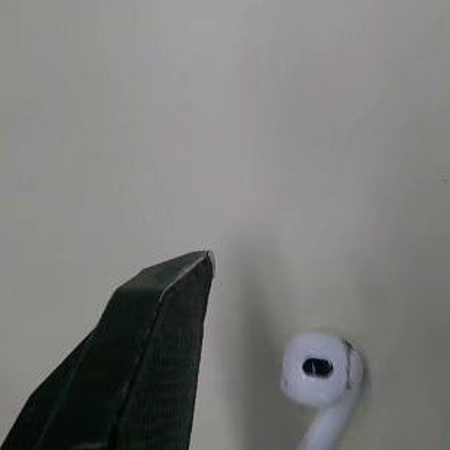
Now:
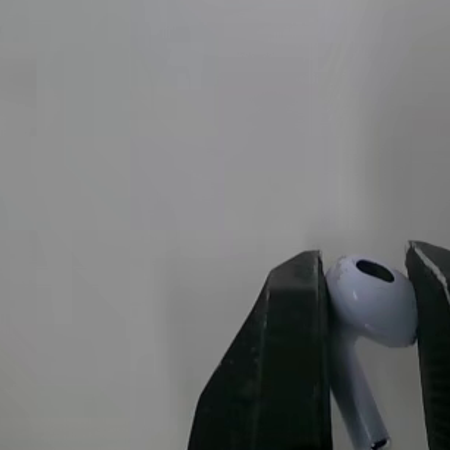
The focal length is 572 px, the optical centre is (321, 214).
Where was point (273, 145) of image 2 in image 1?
[211, 238]
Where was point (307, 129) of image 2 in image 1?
[239, 221]
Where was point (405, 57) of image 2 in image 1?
[320, 150]
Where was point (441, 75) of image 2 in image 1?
[354, 163]
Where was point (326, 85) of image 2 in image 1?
[252, 181]
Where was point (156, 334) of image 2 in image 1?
hidden
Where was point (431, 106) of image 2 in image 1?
[348, 190]
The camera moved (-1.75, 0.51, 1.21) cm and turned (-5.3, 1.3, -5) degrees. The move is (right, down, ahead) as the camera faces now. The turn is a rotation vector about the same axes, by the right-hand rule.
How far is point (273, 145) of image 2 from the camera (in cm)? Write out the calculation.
In image 1: (211, 238)
Lens distortion: small
With the camera's turn undone = (211, 238) rotated by (5.3, -1.3, 5) degrees = (198, 175)
Shift in x = 198 − 273 = -75 px
Pixels from centre = 198 − 321 = -123 px
Depth = (focal length × move right − pixels from centre × move ahead) / shift = (572 × (-1.75) − (-123) × 1.21) / (-75) = (-1001 − (-148.83)) / (-75) = -852.17 / (-75) = 11.4 cm
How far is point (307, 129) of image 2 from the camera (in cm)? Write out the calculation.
In image 1: (239, 221)
Lens distortion: small
With the camera's turn undone = (239, 221) rotated by (5.3, -1.3, 5) degrees = (227, 160)
Shift in x = 227 − 307 = -80 px
Pixels from centre = 227 − 321 = -94 px
Depth = (focal length × move right − pixels from centre × move ahead) / shift = (572 × (-1.75) − (-94) × 1.21) / (-80) = (-1001 − (-113.74)) / (-80) = -887.26 / (-80) = 11.1 cm
